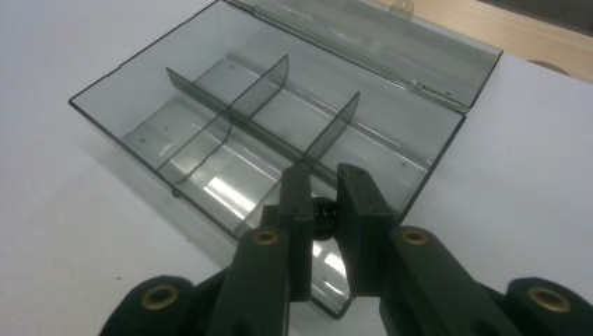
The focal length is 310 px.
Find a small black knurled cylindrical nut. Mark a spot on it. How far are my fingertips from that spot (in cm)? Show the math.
Where the fingertips would meet: pixel (320, 185), depth ≈ 11.2 cm
Small black knurled cylindrical nut: pixel (323, 206), depth ≈ 9.5 cm
Forward = object depth − fingertip depth = 9.5 − 11.2 = -1.7 cm
Right of the fingertips ≈ 0.0 cm
Down from the fingertips ≈ 0.6 cm
Straight-line distance = √(forward² + right² + down²) = √((-1.7)² + 0.0² + 0.6²) = 1.8 cm
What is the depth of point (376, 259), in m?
0.074
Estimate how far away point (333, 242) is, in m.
0.172
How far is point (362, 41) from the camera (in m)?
0.257
